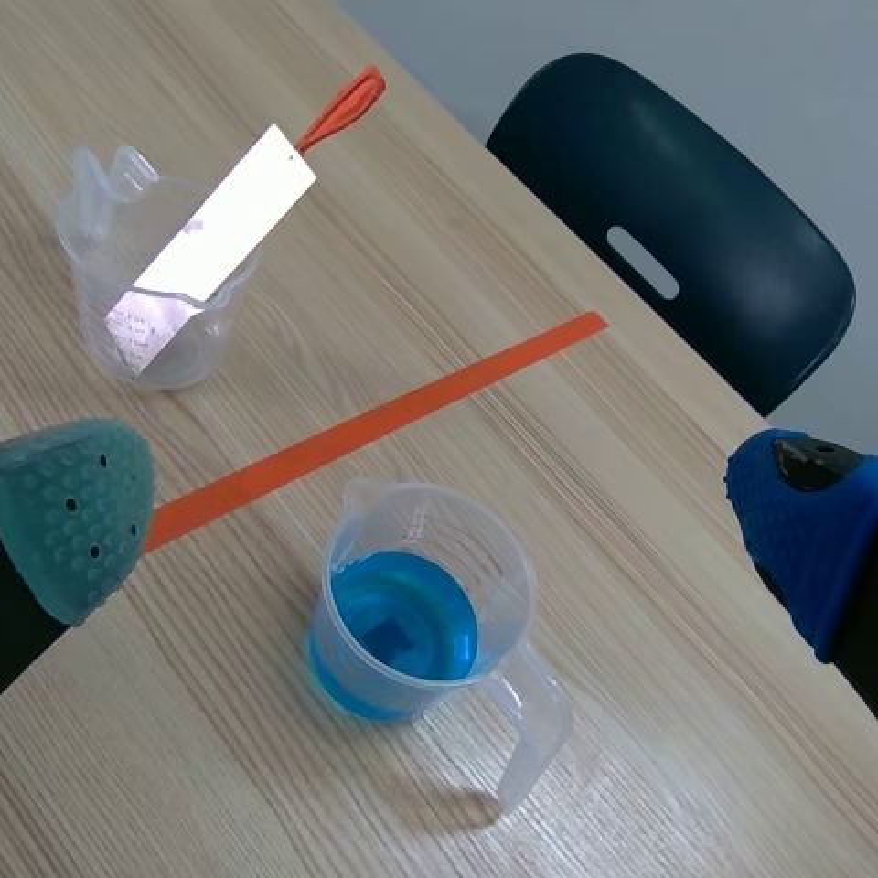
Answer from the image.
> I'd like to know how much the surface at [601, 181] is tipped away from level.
70°
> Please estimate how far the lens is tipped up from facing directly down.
40°
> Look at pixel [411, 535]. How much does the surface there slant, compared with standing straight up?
7°
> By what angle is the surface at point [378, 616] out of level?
26°
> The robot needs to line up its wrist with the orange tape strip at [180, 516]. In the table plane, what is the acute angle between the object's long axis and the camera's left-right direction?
40°
